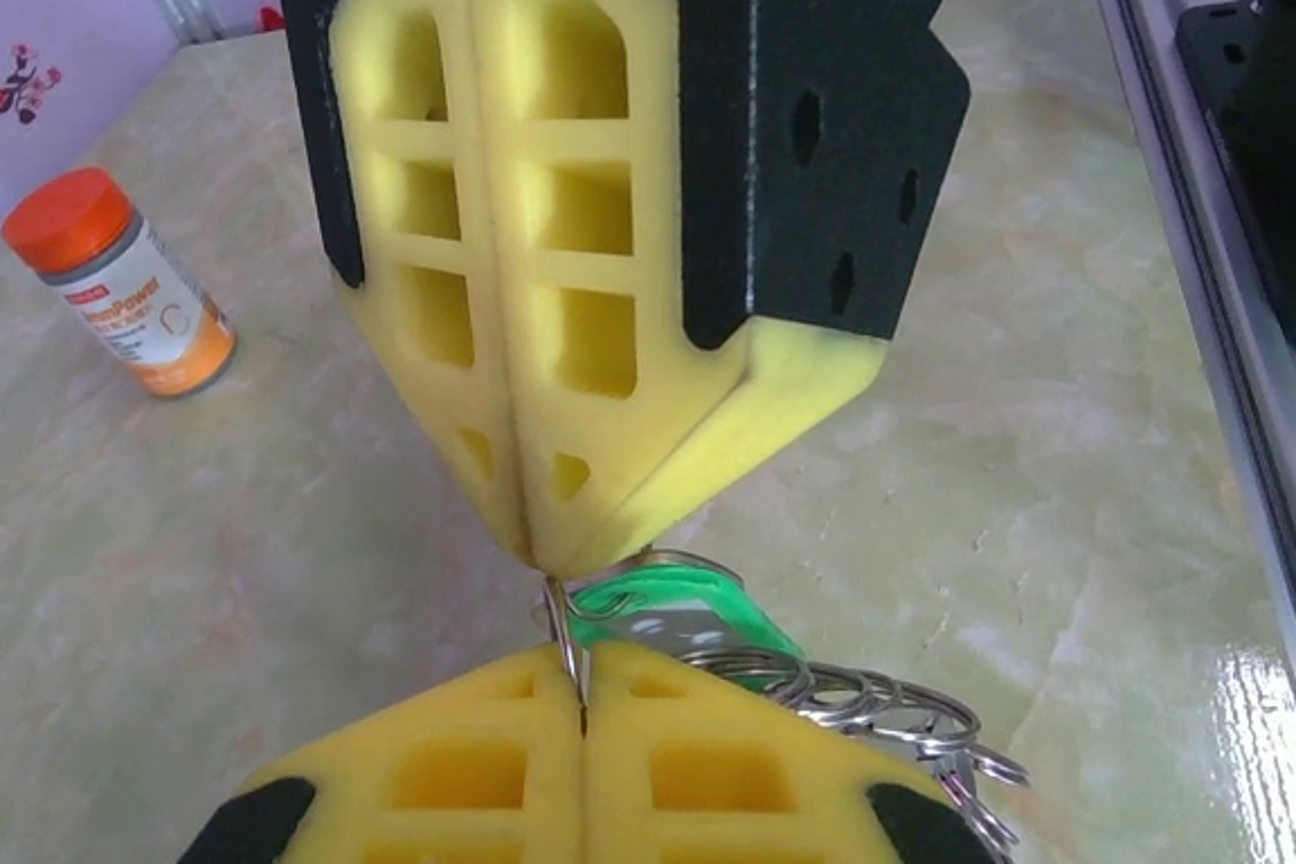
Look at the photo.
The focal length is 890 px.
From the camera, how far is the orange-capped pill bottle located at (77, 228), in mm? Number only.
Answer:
376
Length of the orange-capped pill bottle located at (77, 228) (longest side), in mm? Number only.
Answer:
116
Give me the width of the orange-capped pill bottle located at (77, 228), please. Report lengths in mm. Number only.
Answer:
48
